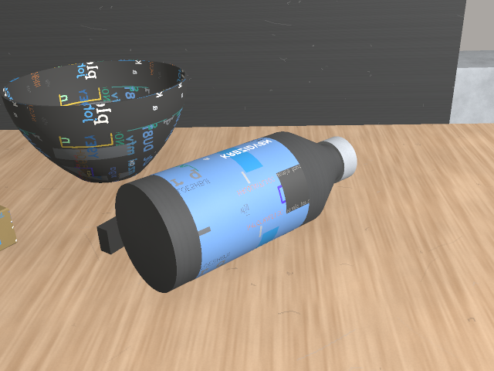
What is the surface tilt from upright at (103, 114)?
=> around 5°
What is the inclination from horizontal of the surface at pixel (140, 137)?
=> around 65°
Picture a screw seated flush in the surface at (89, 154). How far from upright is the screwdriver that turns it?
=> around 60°
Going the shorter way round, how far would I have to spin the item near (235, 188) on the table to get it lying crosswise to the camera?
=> around 41°
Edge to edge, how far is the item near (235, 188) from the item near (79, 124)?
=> around 70 millimetres
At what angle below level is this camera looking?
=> around 26°
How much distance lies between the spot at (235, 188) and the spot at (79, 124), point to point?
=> around 135 millimetres
